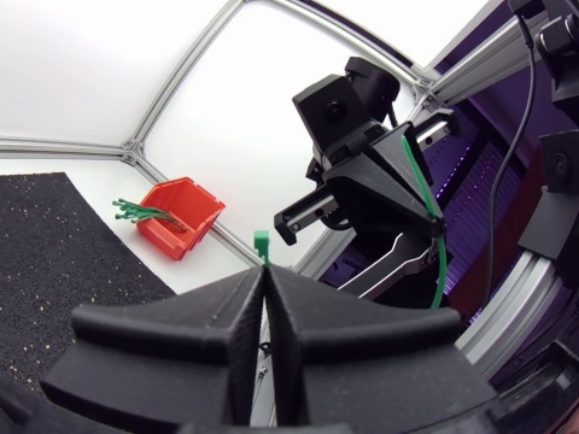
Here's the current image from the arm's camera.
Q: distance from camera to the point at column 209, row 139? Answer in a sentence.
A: The camera is 82.7 centimeters from the point at column 209, row 139.
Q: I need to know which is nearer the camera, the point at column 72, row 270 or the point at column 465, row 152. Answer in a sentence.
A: It looks like the point at column 72, row 270 is nearer.
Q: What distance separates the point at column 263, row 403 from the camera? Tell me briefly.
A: 36.3 centimeters.
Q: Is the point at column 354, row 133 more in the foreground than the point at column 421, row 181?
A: no
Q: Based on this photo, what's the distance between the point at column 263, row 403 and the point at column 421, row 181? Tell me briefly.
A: 40.8 centimeters
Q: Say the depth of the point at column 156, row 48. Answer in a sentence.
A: The camera is 63.1 centimeters from the point at column 156, row 48.
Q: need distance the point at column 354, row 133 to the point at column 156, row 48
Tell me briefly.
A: approx 75.9 centimeters
